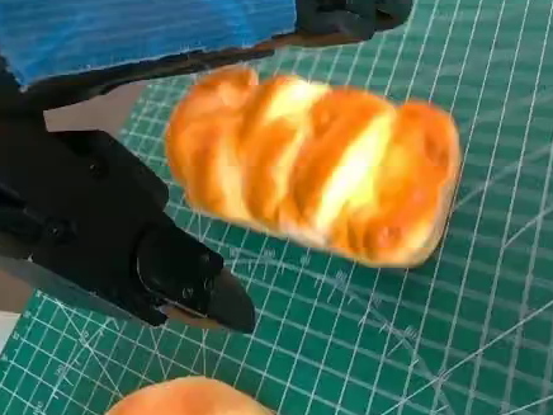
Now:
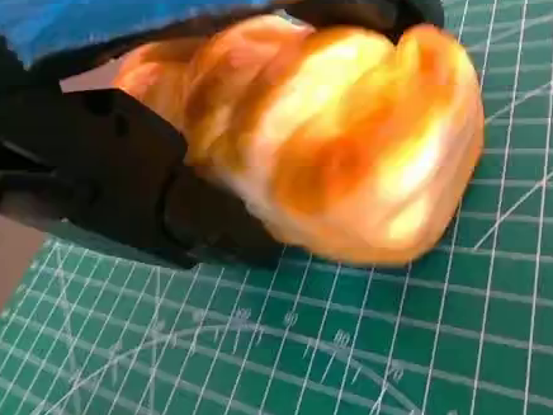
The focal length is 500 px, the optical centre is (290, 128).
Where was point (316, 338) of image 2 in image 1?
[323, 275]
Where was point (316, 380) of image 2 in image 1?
[323, 302]
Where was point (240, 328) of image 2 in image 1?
[267, 263]
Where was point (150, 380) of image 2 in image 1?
hidden
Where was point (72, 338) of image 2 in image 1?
hidden
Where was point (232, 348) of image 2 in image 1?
[262, 277]
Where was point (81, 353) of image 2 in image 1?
hidden
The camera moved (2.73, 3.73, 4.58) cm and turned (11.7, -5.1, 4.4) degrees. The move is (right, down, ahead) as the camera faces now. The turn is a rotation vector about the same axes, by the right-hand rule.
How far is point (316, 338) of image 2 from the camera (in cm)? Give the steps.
Match in image 1: (323, 275)
Lens distortion: small
With the camera's turn undone = (323, 275) rotated by (-11.7, 5.1, -4.4) degrees = (390, 392)
Parallax in x = 390 − 316 = 74 px
Pixels from centre = 390 − 290 = 100 px
Depth = (focal length × move right − pixels from centre × move ahead) / parallax = (500 × 2.73 − 100 × 4.58) / 74 = (1365 − 458) / 74 = 907 / 74 = 12.3 cm
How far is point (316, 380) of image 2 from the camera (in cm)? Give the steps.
Match in image 1: (323, 302)
Lens distortion: small
With the camera's turn undone = (323, 302) rotated by (-11.7, 5.1, -4.4) degrees = (393, 425)
Parallax in x = 393 − 316 = 77 px
Pixels from centre = 393 − 290 = 103 px
Depth = (focal length × move right − pixels from centre × move ahead) / parallax = (500 × 2.73 − 103 × 4.58) / 77 = (1365 − 471.74) / 77 = 893.26 / 77 = 11.6 cm
